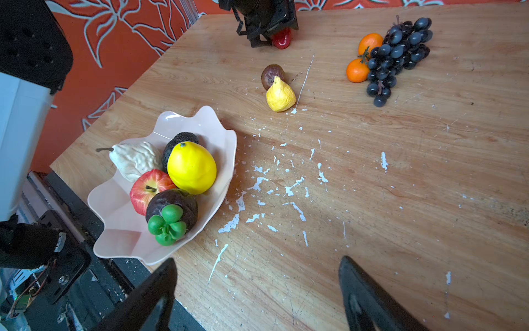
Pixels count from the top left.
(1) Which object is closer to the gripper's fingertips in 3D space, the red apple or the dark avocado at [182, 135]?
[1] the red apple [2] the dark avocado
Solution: 1
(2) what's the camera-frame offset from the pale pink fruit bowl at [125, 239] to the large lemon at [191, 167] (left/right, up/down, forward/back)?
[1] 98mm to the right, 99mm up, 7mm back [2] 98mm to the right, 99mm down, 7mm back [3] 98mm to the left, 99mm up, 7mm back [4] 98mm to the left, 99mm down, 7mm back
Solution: 1
